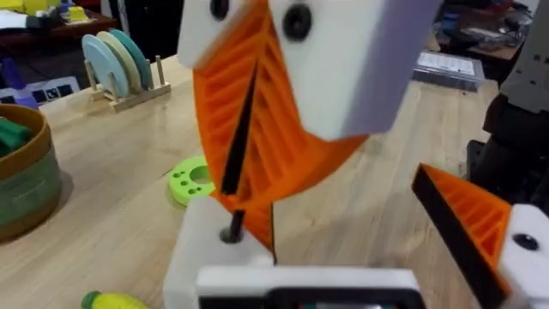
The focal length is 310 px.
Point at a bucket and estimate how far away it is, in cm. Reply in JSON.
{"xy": [25, 185], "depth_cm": 31.4}
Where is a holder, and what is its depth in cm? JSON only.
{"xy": [141, 98], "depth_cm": 59.3}
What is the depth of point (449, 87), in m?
0.759
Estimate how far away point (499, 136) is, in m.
0.385
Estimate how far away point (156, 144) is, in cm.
49.0
